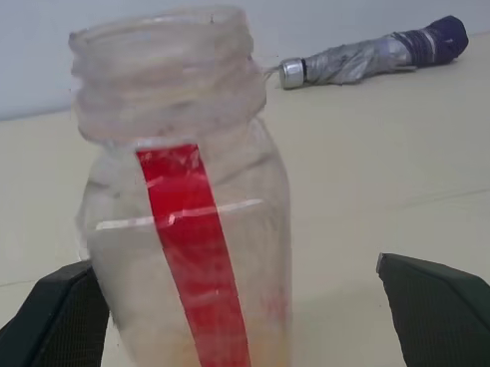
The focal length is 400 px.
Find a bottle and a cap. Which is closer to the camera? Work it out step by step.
Bottle: pixel (185, 214), depth ≈ 7.6 cm
Cap: pixel (290, 68), depth ≈ 48.4 cm
Comparison: 7.6 < 48.4
Closer: bottle
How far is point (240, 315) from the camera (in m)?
0.084
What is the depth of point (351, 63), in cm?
47.7
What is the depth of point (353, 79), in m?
0.479
